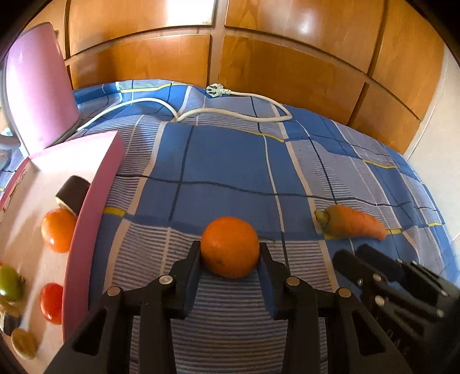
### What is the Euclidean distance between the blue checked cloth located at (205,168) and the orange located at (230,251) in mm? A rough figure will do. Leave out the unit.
103

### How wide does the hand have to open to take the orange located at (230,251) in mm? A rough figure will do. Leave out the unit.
35

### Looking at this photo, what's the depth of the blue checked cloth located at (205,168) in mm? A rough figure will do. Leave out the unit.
175

